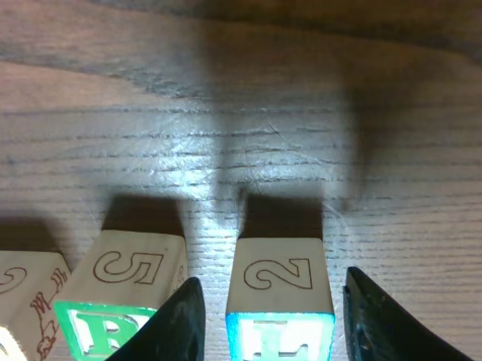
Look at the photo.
| the pale block at <130, 273> offset from gripper (L/R) | 0.040 meters left |
| the cube at <280, 319> offset from gripper (L/R) | 0.005 meters right |
| gripper line to the pale block at <130, 273>, vertical (wrist cam) | 0.005 meters up |
| the pale block at <130, 273> ahead of fingertips along the gripper's axis | 0.006 meters |
